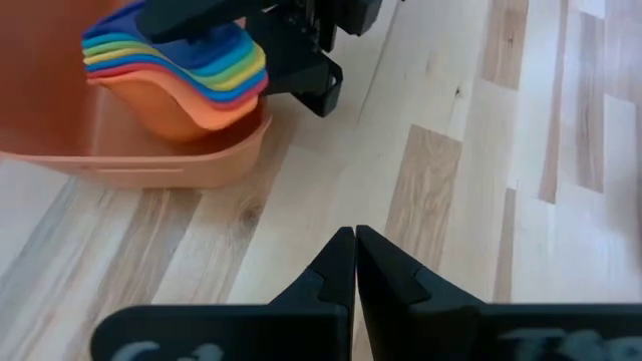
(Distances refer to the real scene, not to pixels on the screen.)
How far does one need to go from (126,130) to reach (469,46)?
31.9cm

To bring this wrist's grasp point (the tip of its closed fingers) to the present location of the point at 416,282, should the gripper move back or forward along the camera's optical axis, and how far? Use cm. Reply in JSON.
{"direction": "back", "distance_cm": 4.3}

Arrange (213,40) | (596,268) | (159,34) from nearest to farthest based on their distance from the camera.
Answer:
(159,34) → (213,40) → (596,268)

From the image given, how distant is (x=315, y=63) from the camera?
0.177 metres

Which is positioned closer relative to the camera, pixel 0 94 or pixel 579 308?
pixel 579 308

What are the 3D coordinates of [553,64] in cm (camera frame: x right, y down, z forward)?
(23.6, -12.4, 33.0)

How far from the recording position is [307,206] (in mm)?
240

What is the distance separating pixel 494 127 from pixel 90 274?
0.332 metres

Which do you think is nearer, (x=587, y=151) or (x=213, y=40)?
(x=213, y=40)

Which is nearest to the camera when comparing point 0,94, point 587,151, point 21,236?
point 0,94

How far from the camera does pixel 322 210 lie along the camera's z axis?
0.792 ft

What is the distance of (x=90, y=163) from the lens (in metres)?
0.157

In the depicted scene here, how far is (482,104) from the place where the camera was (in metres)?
0.300

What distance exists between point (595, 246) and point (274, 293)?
0.867ft

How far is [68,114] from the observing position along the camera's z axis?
0.220 metres

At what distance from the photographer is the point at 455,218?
257mm

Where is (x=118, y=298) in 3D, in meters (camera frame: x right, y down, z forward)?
(-0.127, 0.070, 0.199)

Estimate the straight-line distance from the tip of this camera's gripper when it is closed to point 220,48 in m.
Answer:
0.103

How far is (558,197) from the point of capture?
278mm

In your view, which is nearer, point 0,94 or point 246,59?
point 246,59

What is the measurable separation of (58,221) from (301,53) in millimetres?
190

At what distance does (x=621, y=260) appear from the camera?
0.872 feet

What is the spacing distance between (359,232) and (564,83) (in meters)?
0.342

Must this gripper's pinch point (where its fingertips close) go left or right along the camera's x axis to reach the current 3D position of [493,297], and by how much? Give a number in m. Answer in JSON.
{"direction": "right", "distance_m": 0.116}

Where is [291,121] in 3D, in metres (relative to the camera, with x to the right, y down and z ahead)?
(-0.026, -0.051, 0.263)

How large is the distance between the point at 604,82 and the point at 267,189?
36.0cm

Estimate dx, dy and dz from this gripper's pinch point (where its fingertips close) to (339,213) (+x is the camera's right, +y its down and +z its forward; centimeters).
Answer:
(0.1, 0.2, 13.3)
